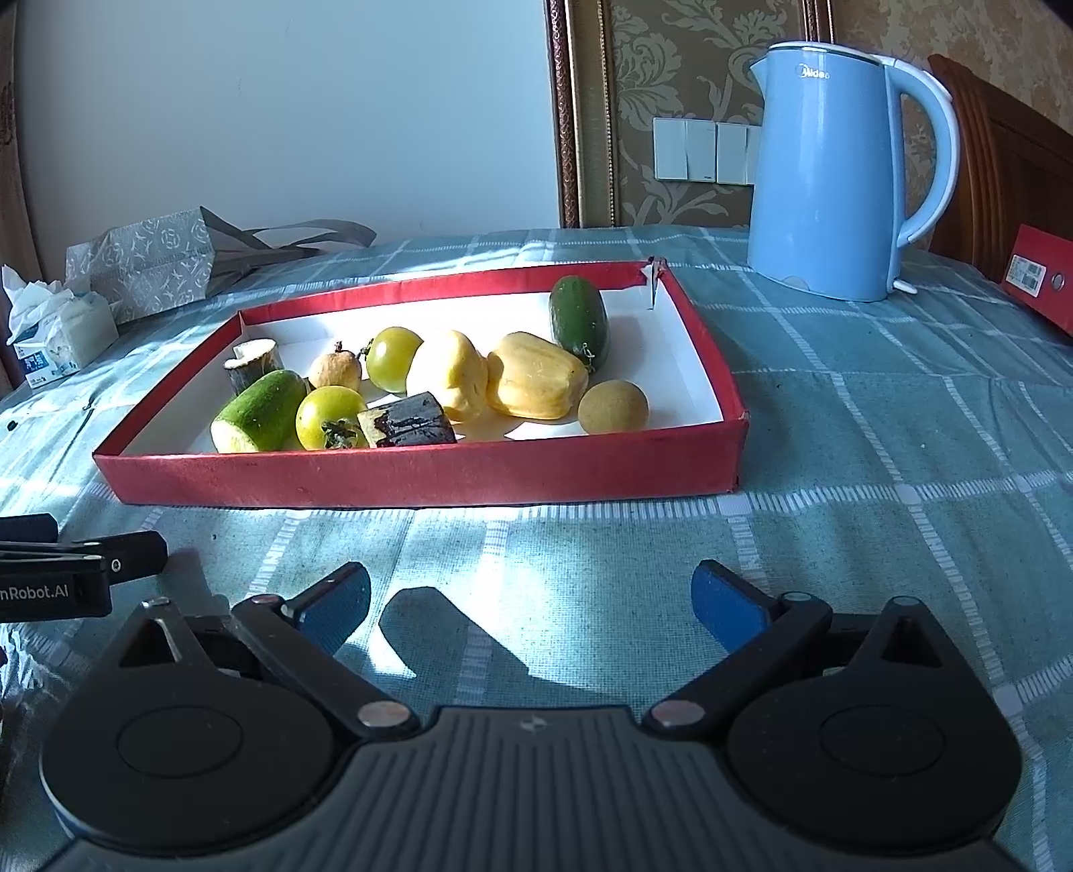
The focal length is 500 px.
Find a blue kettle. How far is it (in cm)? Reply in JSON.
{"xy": [839, 175], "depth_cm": 31.8}
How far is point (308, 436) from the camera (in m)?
0.205
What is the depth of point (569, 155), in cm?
57.9
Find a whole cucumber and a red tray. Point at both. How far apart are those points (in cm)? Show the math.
Whole cucumber: at (579, 320), depth ≈ 25.8 cm
Red tray: at (430, 473), depth ≈ 18.0 cm
Offset in the image plane ≈ 9.8 cm
Depth offset = 25.8 - 18.0 = 7.8 cm
Straight-line distance = √(offset in the image plane² + depth offset²) = √(9.8² + 7.8²) = 12.5 cm
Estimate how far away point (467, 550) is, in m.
0.178
